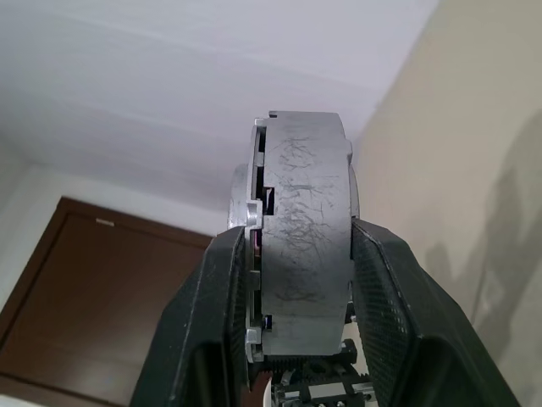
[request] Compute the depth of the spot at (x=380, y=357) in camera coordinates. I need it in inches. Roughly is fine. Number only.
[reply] 3
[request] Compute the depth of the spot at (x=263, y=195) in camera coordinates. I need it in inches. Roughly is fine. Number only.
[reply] 4
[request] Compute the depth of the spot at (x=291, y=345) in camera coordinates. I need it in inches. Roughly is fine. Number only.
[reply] 4
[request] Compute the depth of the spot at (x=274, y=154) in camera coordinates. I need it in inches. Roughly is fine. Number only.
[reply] 4
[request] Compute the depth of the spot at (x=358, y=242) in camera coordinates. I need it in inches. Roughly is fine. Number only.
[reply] 3
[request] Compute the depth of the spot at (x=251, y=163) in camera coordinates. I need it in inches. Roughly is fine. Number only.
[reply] 4
